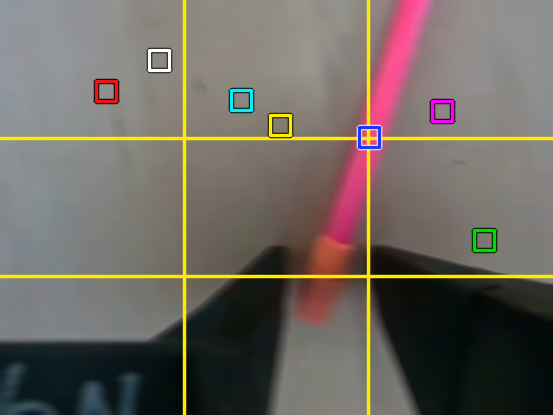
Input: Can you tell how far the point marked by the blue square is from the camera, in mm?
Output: Roughly 99 millimeters.
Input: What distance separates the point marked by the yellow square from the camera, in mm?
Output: Roughly 101 millimeters.
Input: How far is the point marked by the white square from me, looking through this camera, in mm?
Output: Roughly 100 millimeters.
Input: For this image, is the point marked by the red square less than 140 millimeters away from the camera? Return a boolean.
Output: True
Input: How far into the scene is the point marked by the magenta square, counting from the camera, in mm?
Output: Roughly 100 millimeters.
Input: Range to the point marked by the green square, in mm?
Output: Roughly 105 millimeters.
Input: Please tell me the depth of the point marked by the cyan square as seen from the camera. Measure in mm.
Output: Roughly 101 millimeters.
